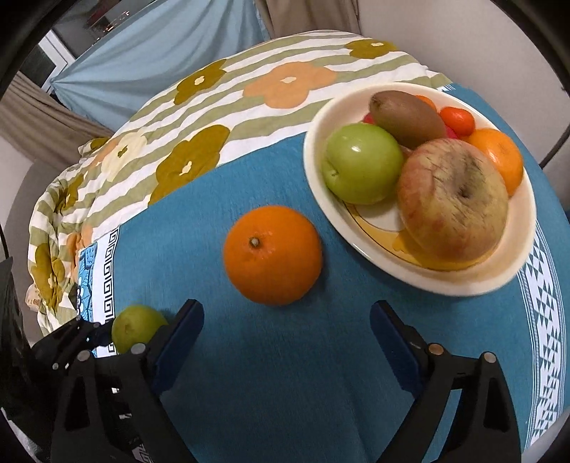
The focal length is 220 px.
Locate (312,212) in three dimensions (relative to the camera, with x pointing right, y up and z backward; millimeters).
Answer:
(20, 23, -163)

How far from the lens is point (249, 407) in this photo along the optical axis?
12.4 centimetres

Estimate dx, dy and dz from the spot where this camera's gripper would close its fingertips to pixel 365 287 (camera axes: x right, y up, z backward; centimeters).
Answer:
(5.1, 0.7, -0.6)

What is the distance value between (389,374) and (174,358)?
125 mm

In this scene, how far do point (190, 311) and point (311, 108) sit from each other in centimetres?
55.0

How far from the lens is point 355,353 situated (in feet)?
0.400

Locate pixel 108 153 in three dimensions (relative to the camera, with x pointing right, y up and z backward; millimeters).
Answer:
(-808, 412, -687)

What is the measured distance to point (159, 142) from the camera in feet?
2.034

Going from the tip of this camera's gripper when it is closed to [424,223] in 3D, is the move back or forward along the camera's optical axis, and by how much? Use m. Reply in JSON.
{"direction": "back", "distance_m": 0.040}

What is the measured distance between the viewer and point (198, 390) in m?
0.137

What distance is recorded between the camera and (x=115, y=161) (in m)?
0.651

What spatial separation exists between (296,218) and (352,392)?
11.7 cm

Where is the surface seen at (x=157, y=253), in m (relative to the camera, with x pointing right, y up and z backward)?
(-0.131, -0.011, -0.196)

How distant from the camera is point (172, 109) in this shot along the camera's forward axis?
2.249 ft

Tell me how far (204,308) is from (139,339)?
6.0 centimetres

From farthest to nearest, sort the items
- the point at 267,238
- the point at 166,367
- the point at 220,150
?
1. the point at 220,150
2. the point at 267,238
3. the point at 166,367

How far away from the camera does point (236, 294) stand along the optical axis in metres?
0.158

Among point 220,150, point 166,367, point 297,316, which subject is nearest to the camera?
point 166,367

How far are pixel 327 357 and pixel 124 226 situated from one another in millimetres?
281

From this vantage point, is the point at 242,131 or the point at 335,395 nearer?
the point at 335,395

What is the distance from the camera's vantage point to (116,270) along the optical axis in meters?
0.206

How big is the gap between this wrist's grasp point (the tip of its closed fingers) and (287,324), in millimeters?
22

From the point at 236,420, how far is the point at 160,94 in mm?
1215

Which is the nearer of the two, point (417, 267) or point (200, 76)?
point (417, 267)

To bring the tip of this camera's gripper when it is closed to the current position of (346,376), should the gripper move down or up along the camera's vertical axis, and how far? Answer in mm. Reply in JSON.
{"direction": "down", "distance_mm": 49}

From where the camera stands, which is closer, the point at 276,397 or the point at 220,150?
the point at 276,397

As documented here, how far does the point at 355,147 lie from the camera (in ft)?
0.366
